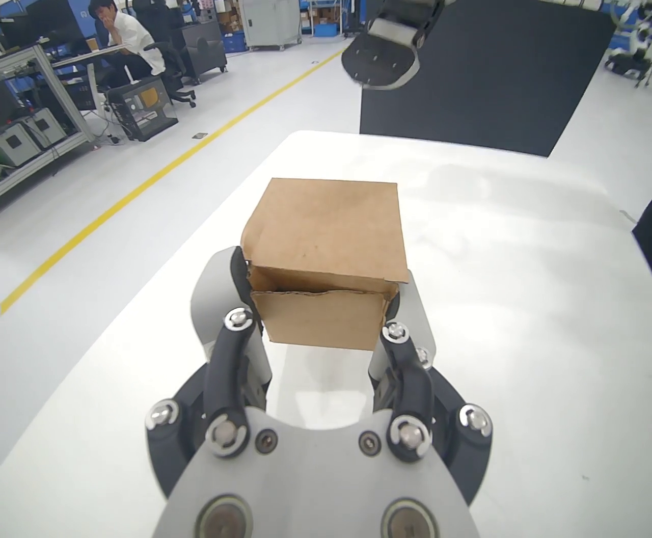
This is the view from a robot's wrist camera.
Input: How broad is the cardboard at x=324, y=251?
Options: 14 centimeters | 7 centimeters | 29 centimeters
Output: 7 centimeters
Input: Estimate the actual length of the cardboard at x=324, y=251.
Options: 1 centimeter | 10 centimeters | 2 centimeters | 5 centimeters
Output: 10 centimeters
